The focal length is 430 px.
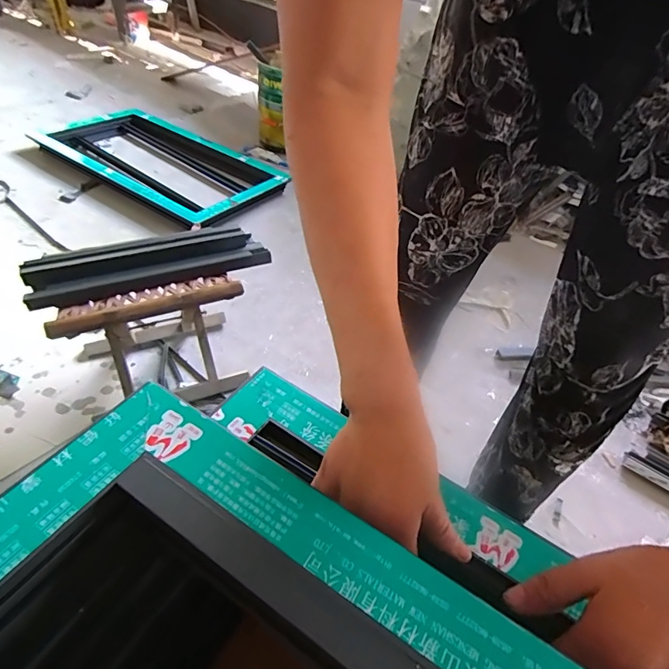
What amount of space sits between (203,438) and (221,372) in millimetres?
712

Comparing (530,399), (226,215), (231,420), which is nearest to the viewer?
(231,420)

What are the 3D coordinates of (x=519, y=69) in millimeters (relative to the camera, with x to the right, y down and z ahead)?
(171, -244, 399)

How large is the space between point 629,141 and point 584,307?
0.17m

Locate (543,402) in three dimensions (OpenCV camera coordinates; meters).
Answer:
(0.270, 0.087, 0.559)

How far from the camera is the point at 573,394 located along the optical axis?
1.710 ft

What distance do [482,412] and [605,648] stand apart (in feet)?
2.76

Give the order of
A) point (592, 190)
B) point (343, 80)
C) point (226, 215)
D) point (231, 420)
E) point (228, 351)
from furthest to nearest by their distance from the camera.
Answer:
1. point (226, 215)
2. point (228, 351)
3. point (592, 190)
4. point (231, 420)
5. point (343, 80)

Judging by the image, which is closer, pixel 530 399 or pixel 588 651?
pixel 588 651

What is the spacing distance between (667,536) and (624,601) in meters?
0.76

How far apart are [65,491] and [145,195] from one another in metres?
1.40

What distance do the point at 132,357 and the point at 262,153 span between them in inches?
50.01

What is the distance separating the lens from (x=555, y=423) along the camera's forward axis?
55.0 cm

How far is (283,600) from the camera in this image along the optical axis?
2.009 feet

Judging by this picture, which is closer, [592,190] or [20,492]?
[20,492]

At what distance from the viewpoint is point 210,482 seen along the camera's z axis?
0.27 m

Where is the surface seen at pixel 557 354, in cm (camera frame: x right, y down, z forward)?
(27.0, 2.4, 52.6)

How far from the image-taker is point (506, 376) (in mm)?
1105

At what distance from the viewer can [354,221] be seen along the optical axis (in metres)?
0.29

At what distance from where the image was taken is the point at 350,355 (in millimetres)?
305

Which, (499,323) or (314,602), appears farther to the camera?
(499,323)

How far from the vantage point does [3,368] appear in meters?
0.93

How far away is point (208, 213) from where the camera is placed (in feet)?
4.59
